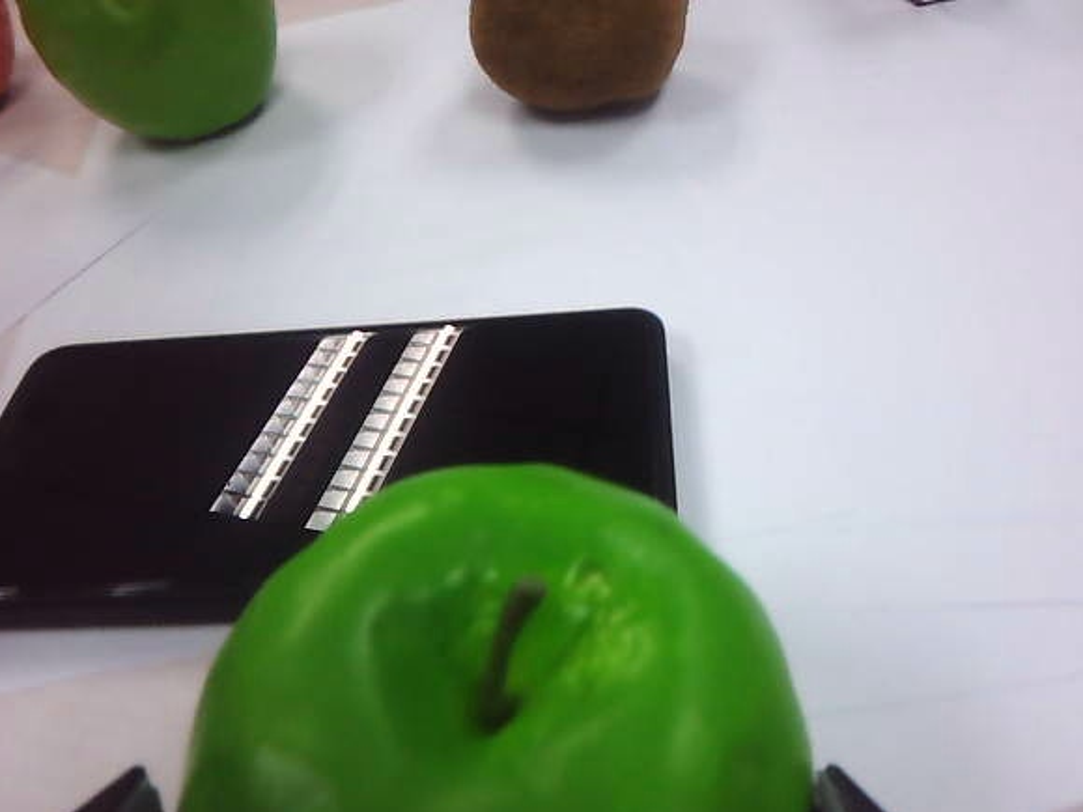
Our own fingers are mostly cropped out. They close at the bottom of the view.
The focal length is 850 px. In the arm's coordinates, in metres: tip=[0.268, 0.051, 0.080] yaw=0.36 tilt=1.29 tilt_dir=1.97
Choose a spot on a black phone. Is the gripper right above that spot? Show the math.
Black phone: at (312, 456)
Where the gripper would land: (484, 775)
Error right in the image ≈ -0.057 m
Error up in the image ≈ 0.090 m
Image right, in the arm's axes = (cos(yaw), sin(yaw)) = (cos(0.36), sin(0.36)) = (0.936, 0.352)
Image up, in the arm's axes = (-sin(yaw), cos(yaw)) = (-0.352, 0.936)
Move = error right × image right + error up × image up = -0.057 × (0.936, 0.352) + 0.090 × (-0.352, 0.936) = (-0.085, 0.064) m
New position = tip + move = (0.268, 0.051) + (-0.085, 0.064) = (0.183, 0.115) m
Distance to move = √((-0.085)² + 0.064²) = 0.106 m
Lined up (within 0.02 m)? 0.106 ≥ 0.02, so no
